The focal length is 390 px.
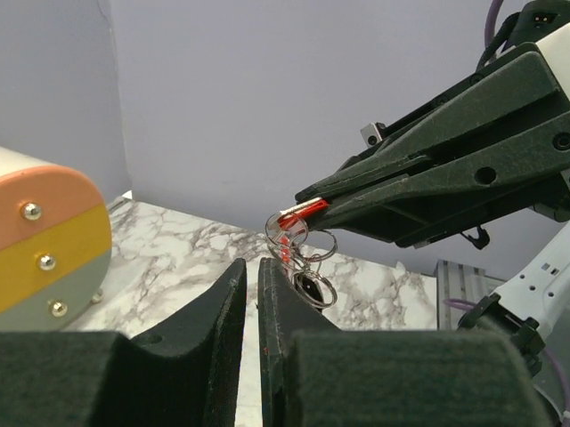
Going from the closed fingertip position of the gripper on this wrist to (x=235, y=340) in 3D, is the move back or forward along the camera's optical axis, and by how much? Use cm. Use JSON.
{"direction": "back", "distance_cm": 4.4}

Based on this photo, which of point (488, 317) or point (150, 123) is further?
point (150, 123)

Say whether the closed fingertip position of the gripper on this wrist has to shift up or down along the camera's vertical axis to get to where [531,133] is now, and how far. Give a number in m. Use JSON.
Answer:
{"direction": "up", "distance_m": 0.054}

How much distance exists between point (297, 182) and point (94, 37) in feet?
1.626

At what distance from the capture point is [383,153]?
6.73 inches

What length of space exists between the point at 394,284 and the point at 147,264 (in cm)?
46.3

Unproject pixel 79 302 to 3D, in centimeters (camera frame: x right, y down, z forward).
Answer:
(-30.5, 13.3, 55.7)

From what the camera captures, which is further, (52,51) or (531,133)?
(52,51)

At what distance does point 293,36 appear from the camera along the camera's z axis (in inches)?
27.28

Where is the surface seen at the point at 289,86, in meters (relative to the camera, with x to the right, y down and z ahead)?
(0.009, -0.240, 0.734)

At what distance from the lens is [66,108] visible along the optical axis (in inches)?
28.30

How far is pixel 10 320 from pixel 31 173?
7.41 inches

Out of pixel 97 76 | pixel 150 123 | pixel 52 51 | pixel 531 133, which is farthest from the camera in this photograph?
pixel 150 123

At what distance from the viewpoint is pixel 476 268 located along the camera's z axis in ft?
2.594

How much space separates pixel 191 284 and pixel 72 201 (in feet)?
0.829

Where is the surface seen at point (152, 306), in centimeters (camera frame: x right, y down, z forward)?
(-21.5, 15.1, 61.5)

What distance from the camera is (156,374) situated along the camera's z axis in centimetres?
4.4

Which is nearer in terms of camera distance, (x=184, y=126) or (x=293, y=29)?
(x=293, y=29)

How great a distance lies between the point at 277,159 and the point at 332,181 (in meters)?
0.650

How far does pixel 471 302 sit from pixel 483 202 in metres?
0.584

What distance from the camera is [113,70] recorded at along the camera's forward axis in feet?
2.678

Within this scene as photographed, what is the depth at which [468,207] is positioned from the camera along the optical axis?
0.627 ft

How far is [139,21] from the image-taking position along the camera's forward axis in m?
0.765

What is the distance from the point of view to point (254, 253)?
77.2 cm

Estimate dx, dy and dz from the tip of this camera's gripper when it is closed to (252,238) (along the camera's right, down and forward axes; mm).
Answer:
(-58, 34, 671)

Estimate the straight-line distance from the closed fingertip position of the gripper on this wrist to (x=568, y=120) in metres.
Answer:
0.140

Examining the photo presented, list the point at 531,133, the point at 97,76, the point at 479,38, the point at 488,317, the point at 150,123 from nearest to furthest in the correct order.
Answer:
the point at 531,133, the point at 488,317, the point at 479,38, the point at 97,76, the point at 150,123
